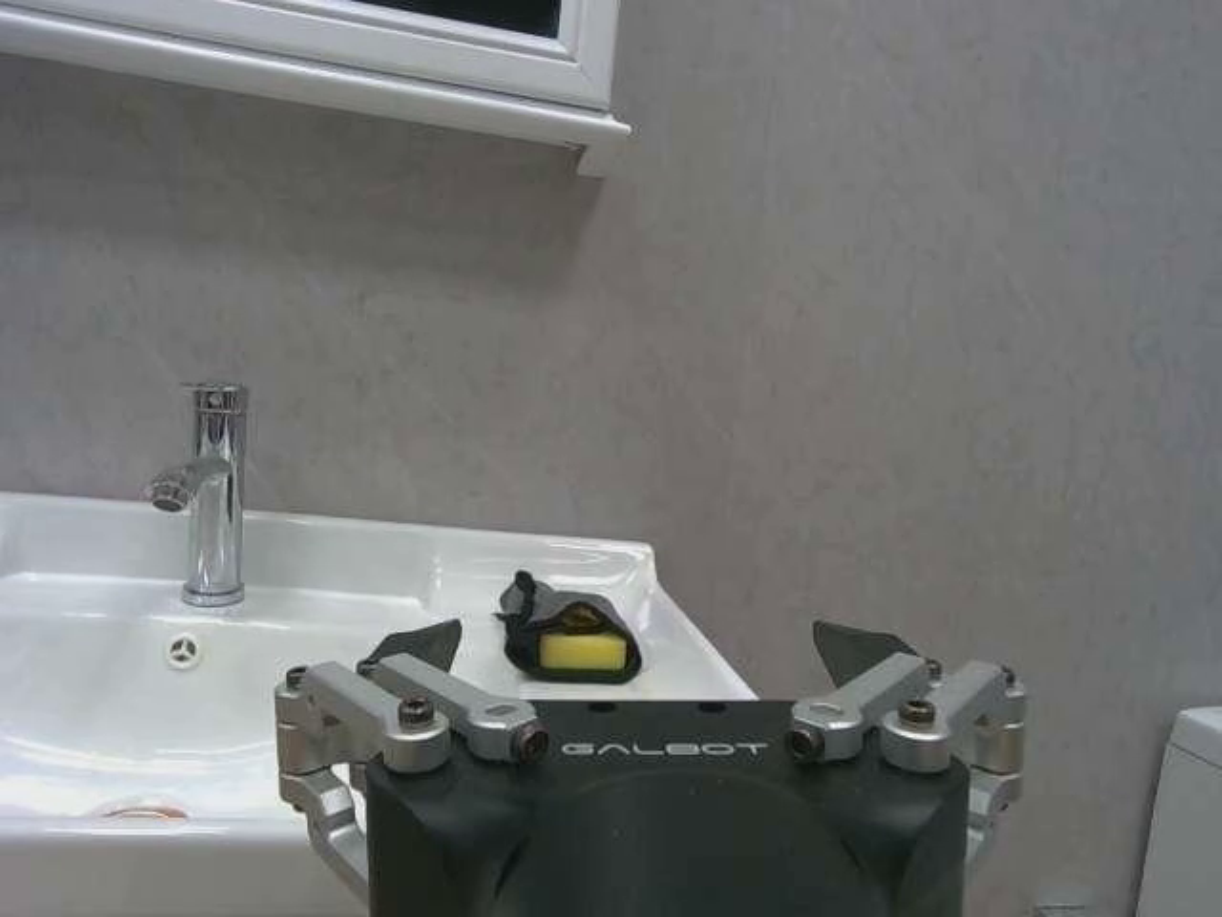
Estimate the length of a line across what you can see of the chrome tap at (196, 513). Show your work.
Actual span ≈ 19.1 cm
Edge pixels: (195, 604), (198, 384)
Span in pixels = √((198 − 195)² + (604 − 384)²) = 220 px
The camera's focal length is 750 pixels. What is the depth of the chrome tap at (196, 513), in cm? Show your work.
Depth = focal length × actual span ÷ span in pixels = 750 × 19.1 ÷ 220 = 65.1 cm
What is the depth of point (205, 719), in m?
0.593
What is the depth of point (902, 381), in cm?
80.3
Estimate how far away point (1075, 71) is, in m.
0.786
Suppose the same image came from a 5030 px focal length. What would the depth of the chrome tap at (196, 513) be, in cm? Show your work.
Depth = focal length × actual span ÷ span in pixels = 5030 × 19.1 ÷ 220 = 436.7 cm
